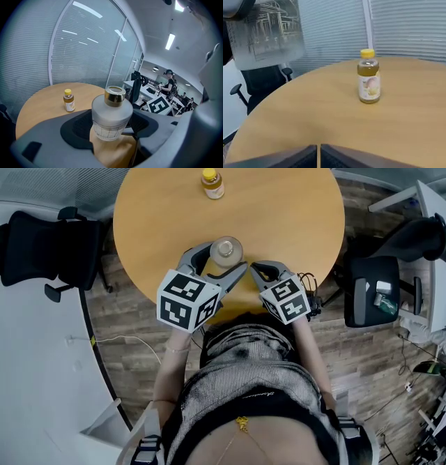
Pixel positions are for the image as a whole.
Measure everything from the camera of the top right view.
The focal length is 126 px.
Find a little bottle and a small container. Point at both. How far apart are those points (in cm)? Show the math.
Little bottle: at (366, 78), depth ≈ 35.7 cm
Small container: at (264, 24), depth ≈ 7.9 cm
Gap in the image plane ≈ 18.3 cm
Depth gap = 35.7 - 7.9 = 27.8 cm
Straight-line distance = sqrt(gap in the image plane^2 + depth gap^2) = sqrt(18.3^2 + 27.8^2) = 33.3 cm
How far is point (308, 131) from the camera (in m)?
0.351
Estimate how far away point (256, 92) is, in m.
1.446
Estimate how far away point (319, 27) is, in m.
1.003
